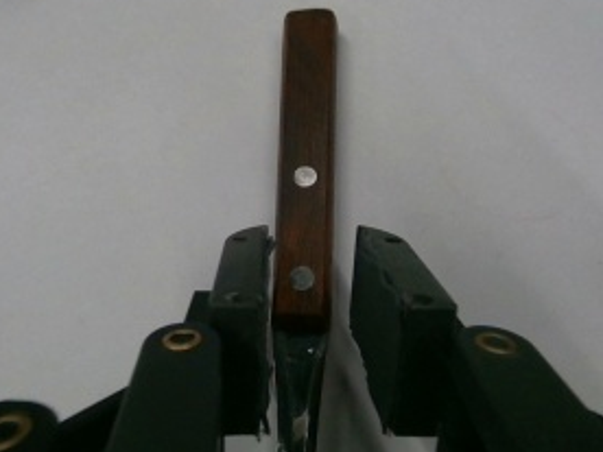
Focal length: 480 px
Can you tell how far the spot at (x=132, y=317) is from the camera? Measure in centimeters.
Approximately 11.2 centimeters.
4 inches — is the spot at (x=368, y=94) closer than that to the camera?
Nope.
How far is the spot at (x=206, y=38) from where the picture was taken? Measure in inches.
Around 6.1 inches.
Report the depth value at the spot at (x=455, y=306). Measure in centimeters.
Estimated at 6.9 centimeters.
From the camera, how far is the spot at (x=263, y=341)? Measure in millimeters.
72 millimeters, roughly.
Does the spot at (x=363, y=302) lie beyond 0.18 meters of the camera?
Nope.
